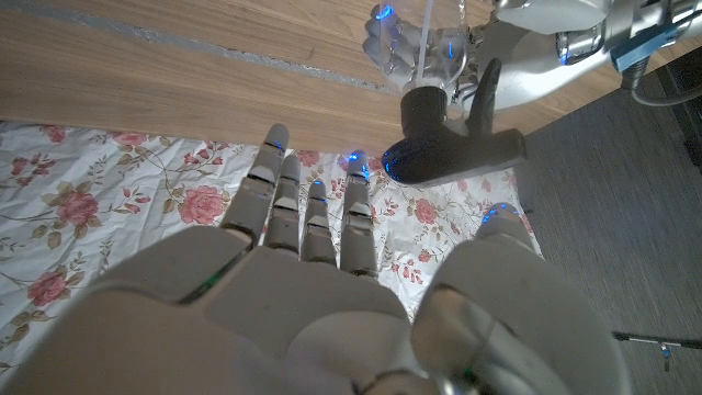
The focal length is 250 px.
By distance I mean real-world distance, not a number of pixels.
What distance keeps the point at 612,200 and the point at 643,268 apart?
0.37 m

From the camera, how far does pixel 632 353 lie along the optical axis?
135.8cm

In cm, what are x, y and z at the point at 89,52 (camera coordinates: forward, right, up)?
(32.9, -35.7, 19.1)

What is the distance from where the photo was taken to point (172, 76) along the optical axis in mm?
384

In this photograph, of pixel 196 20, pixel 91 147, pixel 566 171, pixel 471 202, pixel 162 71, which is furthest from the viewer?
pixel 566 171

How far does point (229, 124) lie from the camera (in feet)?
1.69

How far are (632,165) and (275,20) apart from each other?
1977 mm

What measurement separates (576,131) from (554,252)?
2.490 ft

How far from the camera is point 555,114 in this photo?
645 millimetres

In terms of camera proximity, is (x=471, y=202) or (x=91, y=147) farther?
(x=471, y=202)

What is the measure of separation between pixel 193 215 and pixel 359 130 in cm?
40.7

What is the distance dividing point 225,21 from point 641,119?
205.2 centimetres

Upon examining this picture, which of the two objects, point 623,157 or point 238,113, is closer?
point 238,113

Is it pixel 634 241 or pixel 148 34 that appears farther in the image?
pixel 634 241

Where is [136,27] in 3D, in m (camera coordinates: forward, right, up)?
(0.309, -0.276, 0.207)

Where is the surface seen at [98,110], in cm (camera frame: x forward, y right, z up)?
(43.0, -45.1, 15.5)

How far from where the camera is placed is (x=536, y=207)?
70.42 inches

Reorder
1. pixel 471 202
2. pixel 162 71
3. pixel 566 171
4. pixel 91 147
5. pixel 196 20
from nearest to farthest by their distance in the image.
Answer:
pixel 196 20 → pixel 162 71 → pixel 91 147 → pixel 471 202 → pixel 566 171

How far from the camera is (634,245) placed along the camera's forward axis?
136.8 cm

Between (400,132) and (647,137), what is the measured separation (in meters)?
1.64

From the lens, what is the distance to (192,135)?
0.53 m

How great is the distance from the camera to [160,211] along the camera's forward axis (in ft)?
1.62

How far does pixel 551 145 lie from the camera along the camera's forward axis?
172.2 cm
